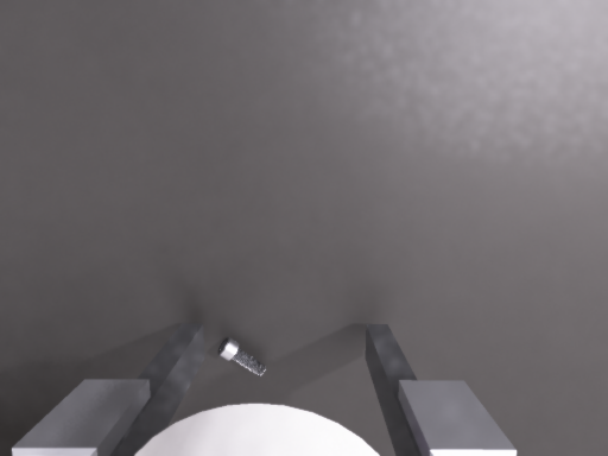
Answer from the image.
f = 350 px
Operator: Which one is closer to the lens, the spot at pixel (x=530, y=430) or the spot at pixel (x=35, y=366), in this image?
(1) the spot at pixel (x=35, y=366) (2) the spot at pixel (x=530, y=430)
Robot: 1
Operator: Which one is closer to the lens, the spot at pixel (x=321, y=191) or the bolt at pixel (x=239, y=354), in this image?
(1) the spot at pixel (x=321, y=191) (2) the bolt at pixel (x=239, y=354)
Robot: 1
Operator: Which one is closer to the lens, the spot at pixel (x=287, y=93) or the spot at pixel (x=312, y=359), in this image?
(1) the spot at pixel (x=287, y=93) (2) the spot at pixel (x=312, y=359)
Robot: 1
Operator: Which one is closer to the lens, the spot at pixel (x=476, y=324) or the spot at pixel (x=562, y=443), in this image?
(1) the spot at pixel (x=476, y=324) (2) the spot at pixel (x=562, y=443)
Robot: 1
